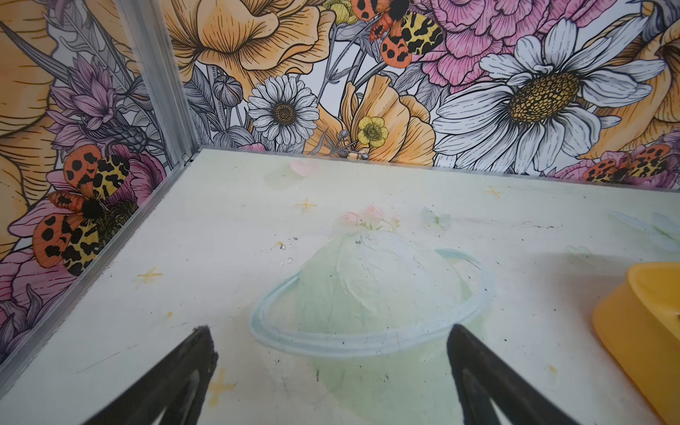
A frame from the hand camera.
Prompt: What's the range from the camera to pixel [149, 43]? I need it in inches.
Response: 13.9 in

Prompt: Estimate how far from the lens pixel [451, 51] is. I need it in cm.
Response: 37.1 cm

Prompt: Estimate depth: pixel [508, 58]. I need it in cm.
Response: 37.3 cm

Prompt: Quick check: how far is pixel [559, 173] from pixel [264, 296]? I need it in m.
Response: 0.620 m

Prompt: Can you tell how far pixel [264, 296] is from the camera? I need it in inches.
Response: 9.6 in

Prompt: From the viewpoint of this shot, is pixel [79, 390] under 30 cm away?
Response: Yes

